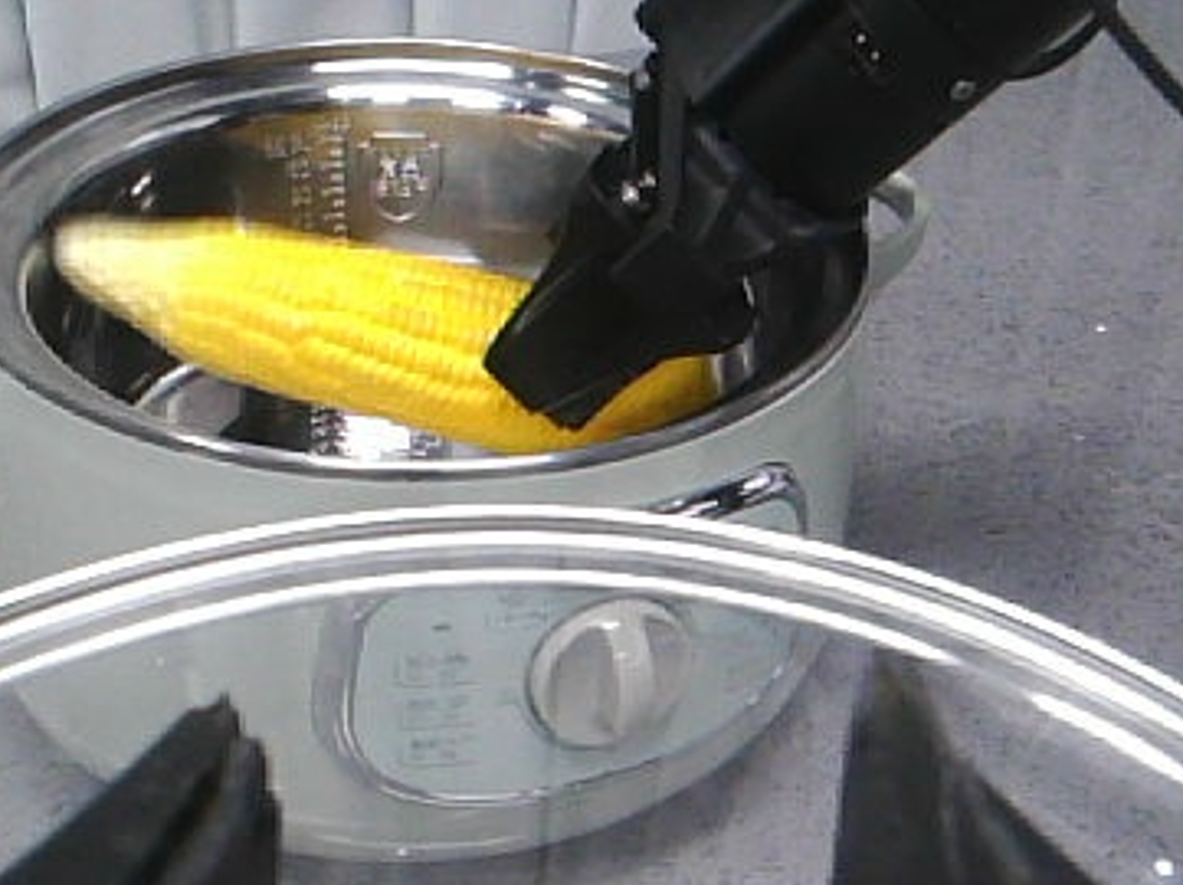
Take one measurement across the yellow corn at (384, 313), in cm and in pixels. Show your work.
Physical size ≈ 4.5 cm
Opposite edges: (360, 414), (400, 252)
Size in the image = √((400 - 360)² + (414 - 252)²) = 167 px
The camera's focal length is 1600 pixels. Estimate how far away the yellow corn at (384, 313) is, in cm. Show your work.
Distance from the camera = focal length × physical size / size in the image = 1600 × 4.5 / 167 = 43.1 cm
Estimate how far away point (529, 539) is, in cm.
20.5
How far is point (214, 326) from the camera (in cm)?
42.2
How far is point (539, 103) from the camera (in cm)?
50.5
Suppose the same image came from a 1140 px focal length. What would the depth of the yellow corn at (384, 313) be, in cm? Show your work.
Distance from the camera = focal length × physical size / size in the image = 1140 × 4.5 / 167 = 30.7 cm
